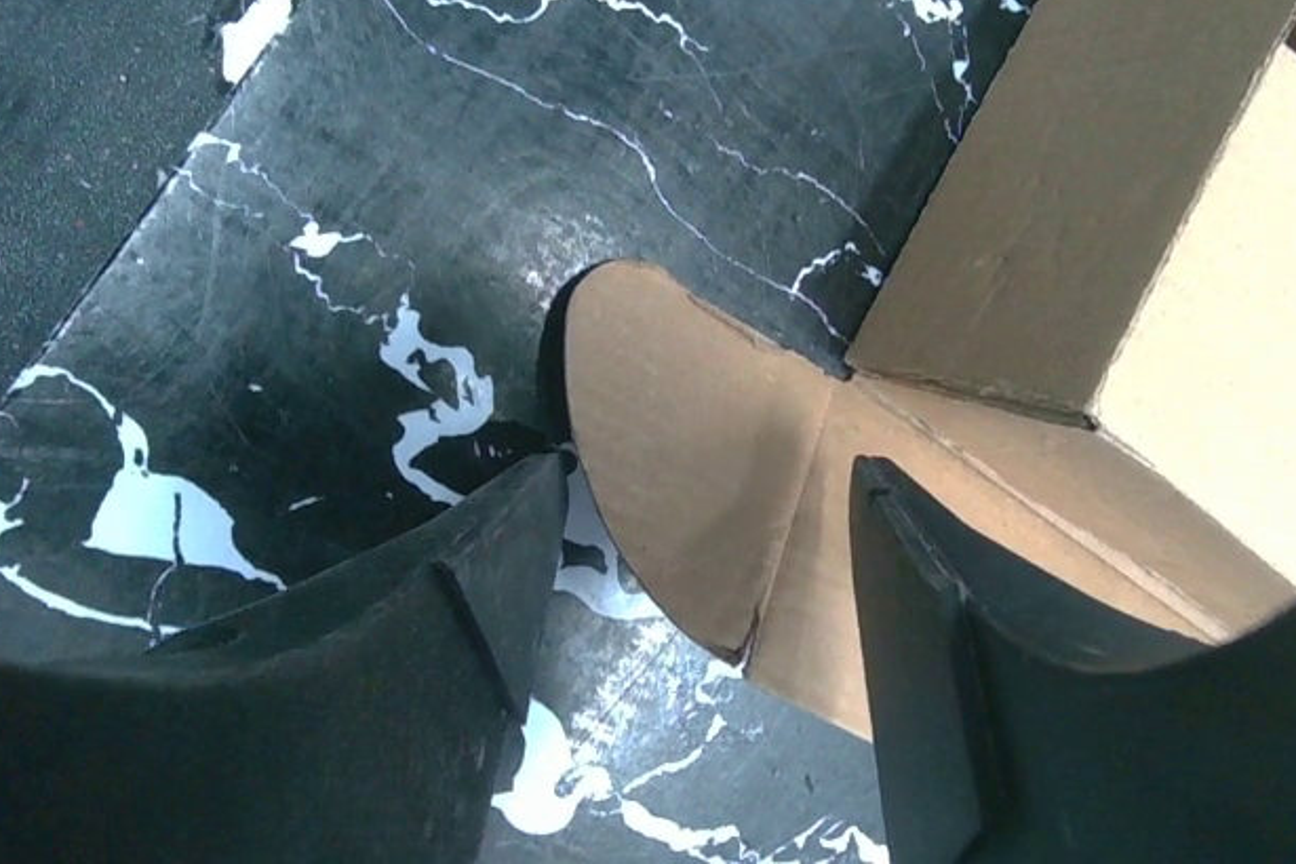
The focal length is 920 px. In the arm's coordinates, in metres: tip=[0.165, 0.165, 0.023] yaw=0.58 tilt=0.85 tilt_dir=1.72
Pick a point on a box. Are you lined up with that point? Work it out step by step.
Box: at (1143, 399)
Going straight down, the gripper lands at: (681, 467)
Gap right in the picture ~ 0.038 m
Gap up in the picture ~ 0.017 m
Picture right, in the arm's axes = (cos(yaw), sin(yaw)) = (cos(0.58), sin(0.58)) = (0.836, 0.548)
Picture up, in the arm's axes = (-sin(yaw), cos(yaw)) = (-0.548, 0.836)
Move = gap right * picture right + gap up * picture up = 0.038 * (0.836, 0.548) + 0.017 * (-0.548, 0.836) = (0.022, 0.035) m
Goal = tip + move = (0.165, 0.165) + (0.022, 0.035) = (0.187, 0.200) m
Length of the move = sqrt(0.022**2 + 0.035**2) = 0.041 m
Lined up (within 0.02 m)? 0.041 >= 0.02, so no
